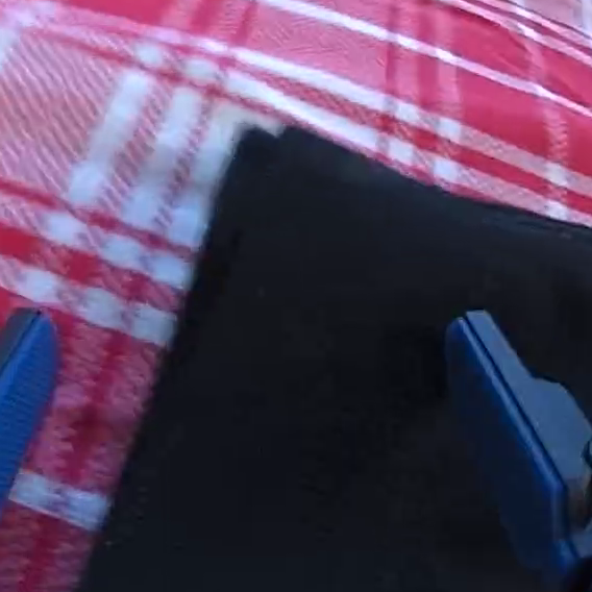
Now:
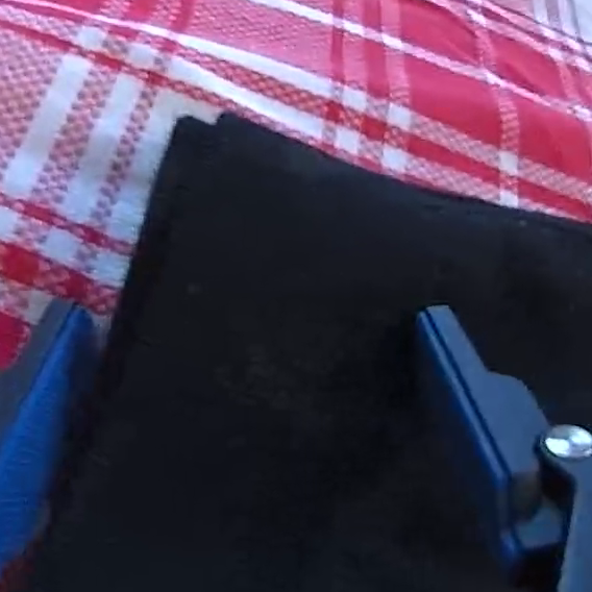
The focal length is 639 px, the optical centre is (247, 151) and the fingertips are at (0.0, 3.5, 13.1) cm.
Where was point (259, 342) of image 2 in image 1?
[307, 344]
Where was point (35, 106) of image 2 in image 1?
[99, 118]
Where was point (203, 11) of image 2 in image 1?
[261, 27]
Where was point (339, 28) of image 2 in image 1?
[393, 43]
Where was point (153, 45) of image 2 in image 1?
[212, 60]
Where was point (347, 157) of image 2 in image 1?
[400, 168]
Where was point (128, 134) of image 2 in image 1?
[189, 145]
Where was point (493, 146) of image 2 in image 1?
[542, 158]
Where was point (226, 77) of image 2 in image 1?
[283, 91]
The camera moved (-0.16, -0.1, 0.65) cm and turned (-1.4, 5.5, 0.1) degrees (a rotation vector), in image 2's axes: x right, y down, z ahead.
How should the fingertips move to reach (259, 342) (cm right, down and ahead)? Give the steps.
In image 1: (307, 344)
Lens distortion: small
Without the rotation = (307, 344) rotated by (1.4, -5.5, -0.1) degrees = (246, 326)
Shift in y = 326 - 342 = -16 px
Pixels from centre = 326 - 151 = 175 px
Depth = (focal length * move down - pixels from centre * move ahead) / shift = (639 * (-0.1) - 175 * 0.65) / (-16) = (-63.9 - 113.75) / (-16) = -177.65 / (-16) = 11.1 cm
Right of the camera = (x - centre x) * depth / focal length = (259 - 247) * 11.1 / 639 = 0.2 cm
Down from the camera = (y - centre y) * depth / focal length = (342 - 151) * 11.1 / 639 = 3.3 cm
Offset = (right, down, depth) - fingertips = (0.2, 3.3, 11.1) - (0.0, 3.5, 13.1) = (0.2, -0.2, -2.0) cm
Between the fingers? yes
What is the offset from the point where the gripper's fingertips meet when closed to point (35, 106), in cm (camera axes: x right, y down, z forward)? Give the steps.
In image 1: (99, 118)
Lens distortion: small
Without the rotation = (99, 118) rotated by (1.4, -5.5, -0.1) degrees = (32, 102)
Shift in y = 102 - 106 = -4 px, too small to triangulate
Depth: about 13.9 cm
Right of the camera: about -4.8 cm
Down from the camera: about -1.0 cm
Offset = (right, down, depth) - fingertips = (-4.8, -1.0, 13.9) - (0.0, 3.5, 13.1) = (-4.8, -4.5, 0.8) cm
Between the fingers? no
